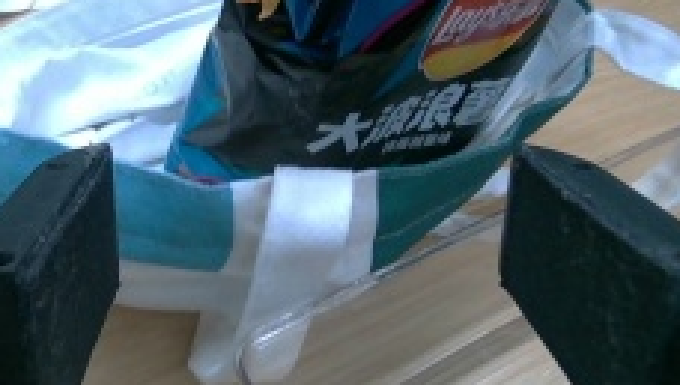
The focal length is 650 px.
Prompt: Now find how far the tote at [105, 94] is from the chip bag at [389, 19]. Round it. Spell it out.
Response: twenty centimetres

Prompt: Now find how far the spot at pixel [359, 28] is from the spot at pixel [493, 296]. Round it. Spell it out.
Response: seventeen centimetres

Prompt: Now find how far the spot at pixel [374, 37] is from the spot at pixel [141, 61]. Round it. Spell it out.
Response: twenty centimetres

Prompt: Now find how far the spot at pixel [407, 22] is from the spot at pixel [505, 13]. Round it. Spell it out.
Response: five centimetres

Prompt: Between the chip bag at [389, 19] and the spot at pixel [141, 61], which is further from where the shot was taken?
Response: the spot at pixel [141, 61]

Prompt: Check if the tote at [105, 94] is closer to camera than the spot at pixel [475, 16]. Reply YES or NO.
Response: NO

